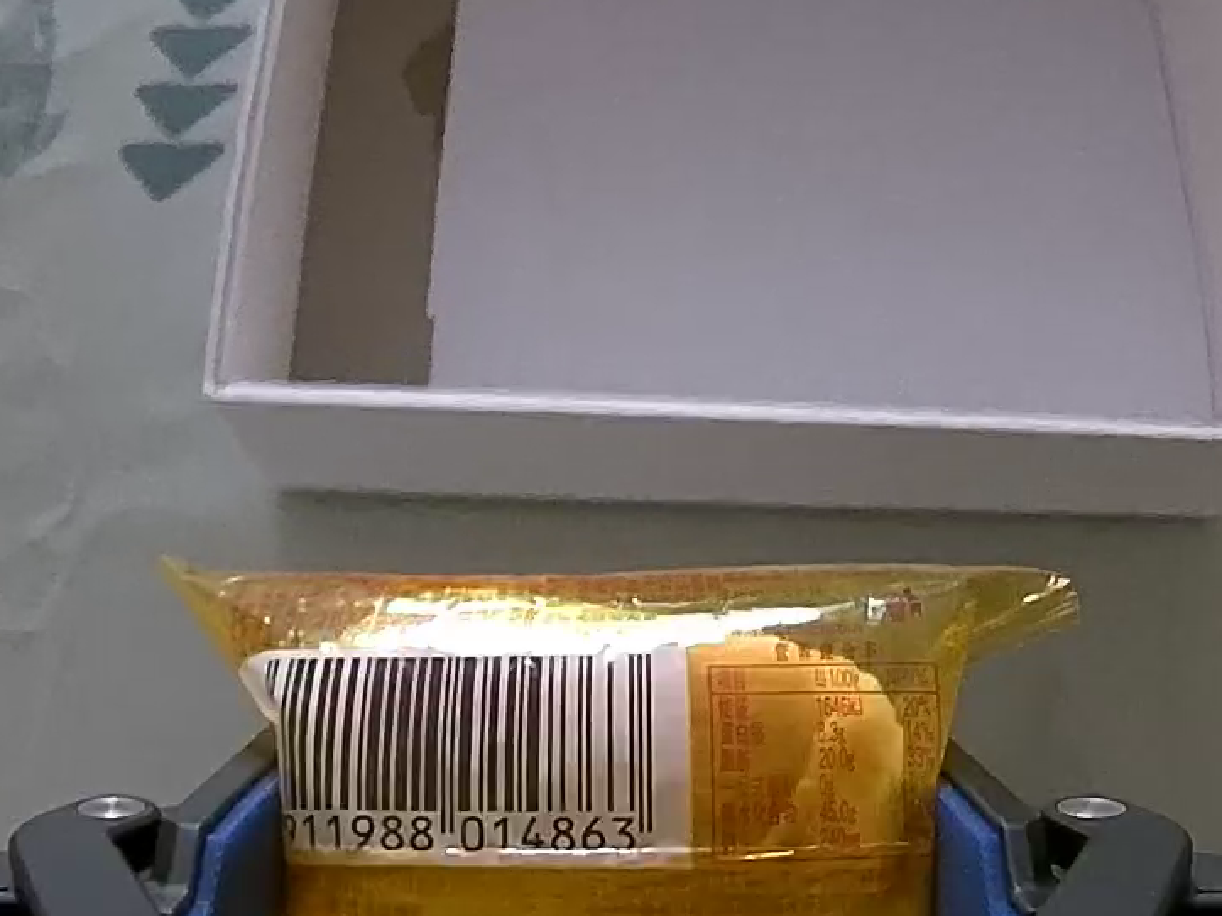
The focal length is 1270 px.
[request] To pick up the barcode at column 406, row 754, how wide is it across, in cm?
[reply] 2
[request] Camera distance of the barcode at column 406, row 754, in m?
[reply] 0.12
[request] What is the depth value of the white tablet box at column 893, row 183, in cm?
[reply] 33
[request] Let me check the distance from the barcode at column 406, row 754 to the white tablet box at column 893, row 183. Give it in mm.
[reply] 251
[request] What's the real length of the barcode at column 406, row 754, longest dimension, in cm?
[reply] 4
